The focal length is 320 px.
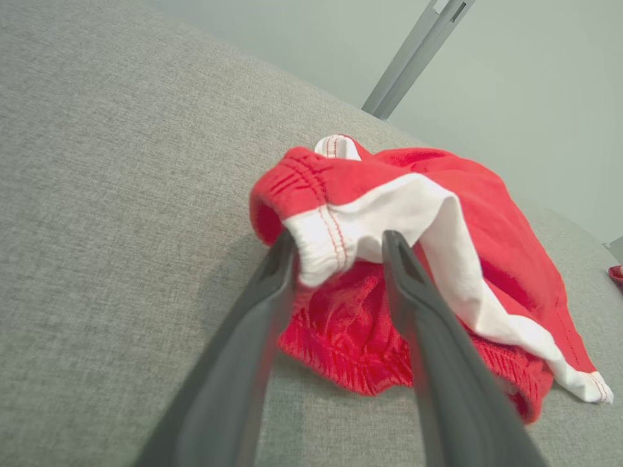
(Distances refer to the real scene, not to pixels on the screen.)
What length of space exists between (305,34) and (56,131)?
525mm

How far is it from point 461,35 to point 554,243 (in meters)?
0.43

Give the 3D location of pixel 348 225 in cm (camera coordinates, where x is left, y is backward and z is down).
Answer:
(-1.2, -10.2, -0.3)

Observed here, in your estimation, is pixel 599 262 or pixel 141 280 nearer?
pixel 141 280

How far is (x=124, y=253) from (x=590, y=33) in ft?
2.75

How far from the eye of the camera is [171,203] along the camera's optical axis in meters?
0.15

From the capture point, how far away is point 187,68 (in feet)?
0.75

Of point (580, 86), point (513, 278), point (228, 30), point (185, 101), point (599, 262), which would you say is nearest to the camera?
point (513, 278)

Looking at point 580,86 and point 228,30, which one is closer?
point 228,30

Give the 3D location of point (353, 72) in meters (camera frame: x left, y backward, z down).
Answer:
(-0.083, -0.606, -0.318)

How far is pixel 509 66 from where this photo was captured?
59.7 centimetres

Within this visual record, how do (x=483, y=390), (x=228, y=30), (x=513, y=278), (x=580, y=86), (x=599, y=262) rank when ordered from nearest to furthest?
1. (x=483, y=390)
2. (x=513, y=278)
3. (x=599, y=262)
4. (x=228, y=30)
5. (x=580, y=86)

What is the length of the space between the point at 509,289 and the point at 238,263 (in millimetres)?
157

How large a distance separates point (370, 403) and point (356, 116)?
0.890 feet

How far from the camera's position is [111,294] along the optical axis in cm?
12.0

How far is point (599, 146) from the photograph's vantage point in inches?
28.75

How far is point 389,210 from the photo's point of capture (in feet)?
0.35

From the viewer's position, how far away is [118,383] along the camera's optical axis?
107 mm

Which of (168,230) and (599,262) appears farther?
(599,262)

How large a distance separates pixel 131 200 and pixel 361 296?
0.11 m

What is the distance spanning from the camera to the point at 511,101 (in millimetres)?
652

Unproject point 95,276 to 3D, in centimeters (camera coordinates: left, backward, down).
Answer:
(8.0, -12.1, 1.6)

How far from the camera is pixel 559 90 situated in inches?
24.81
